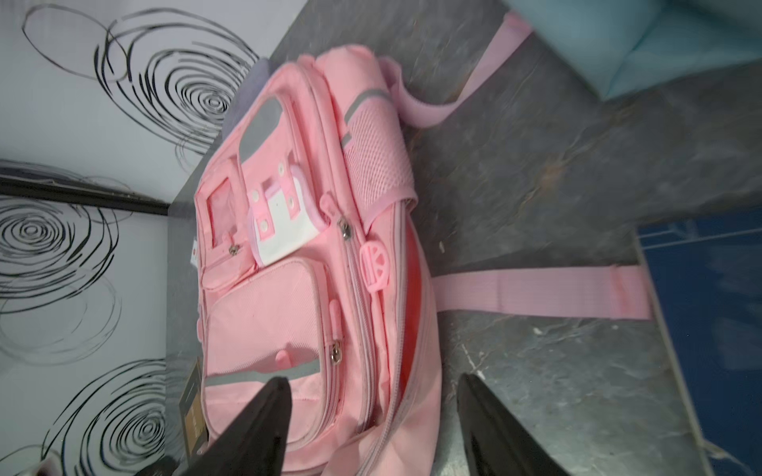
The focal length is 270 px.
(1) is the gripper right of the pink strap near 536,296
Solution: nope
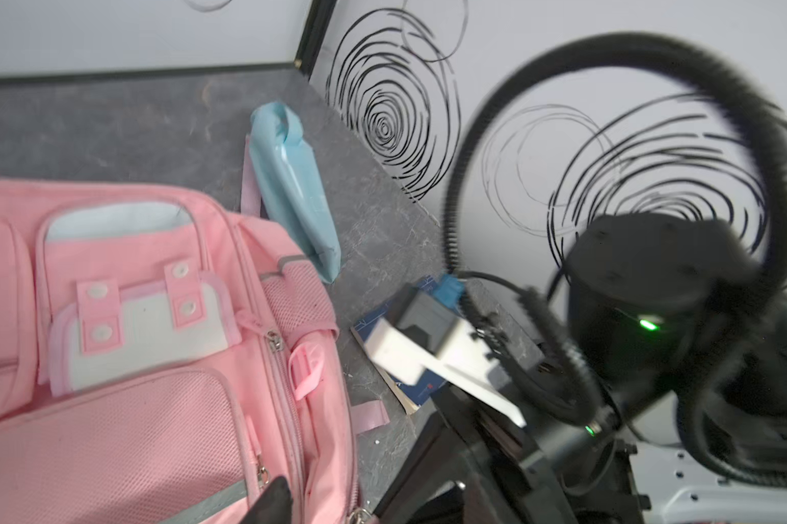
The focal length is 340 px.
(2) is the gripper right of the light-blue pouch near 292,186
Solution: yep
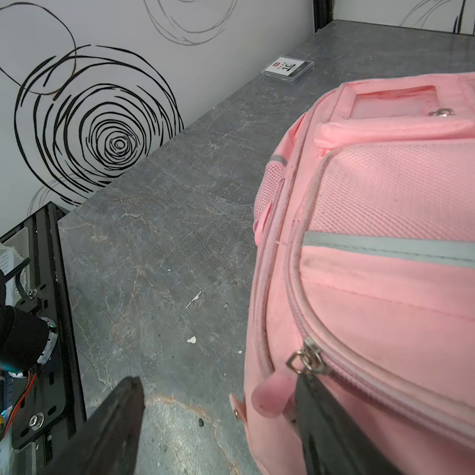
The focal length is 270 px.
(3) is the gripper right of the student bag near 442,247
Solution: nope
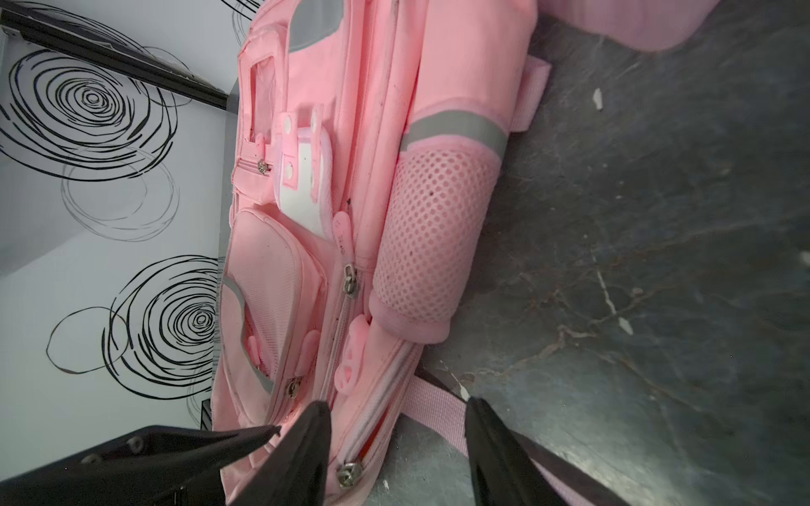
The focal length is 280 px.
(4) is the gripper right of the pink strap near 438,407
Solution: nope
